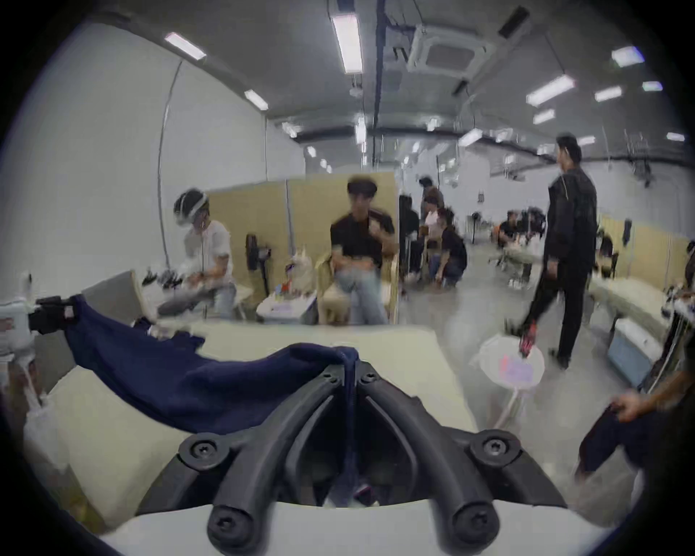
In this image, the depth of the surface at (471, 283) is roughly 278 cm.
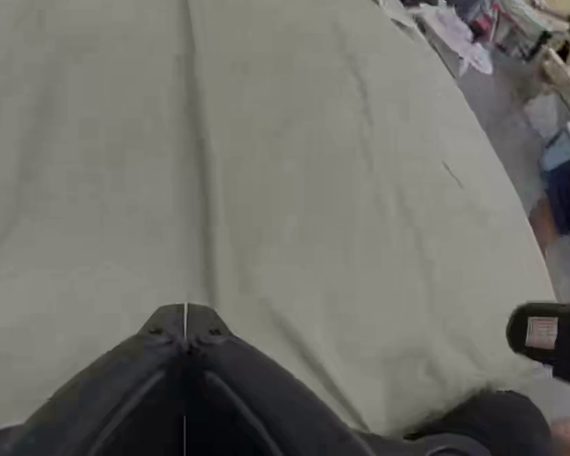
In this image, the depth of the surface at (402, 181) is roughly 46 cm.
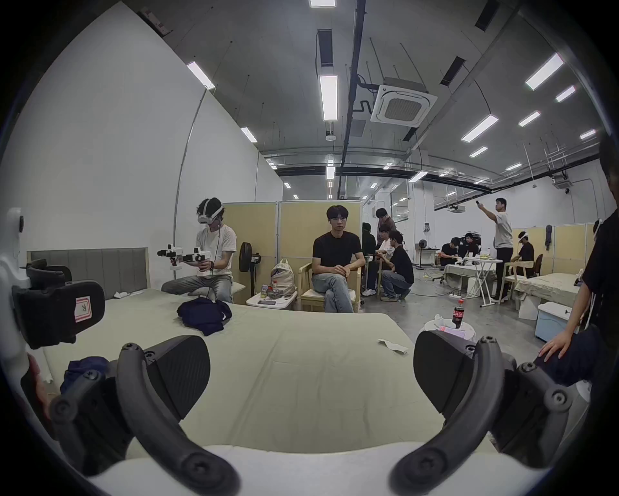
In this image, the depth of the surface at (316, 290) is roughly 170 cm.
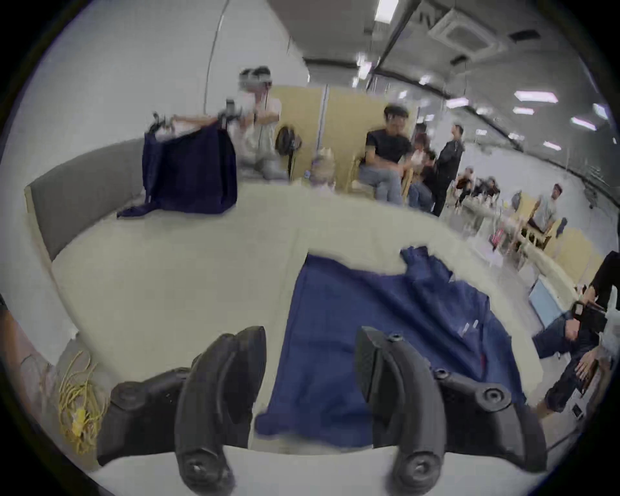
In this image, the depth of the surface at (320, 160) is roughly 180 cm.
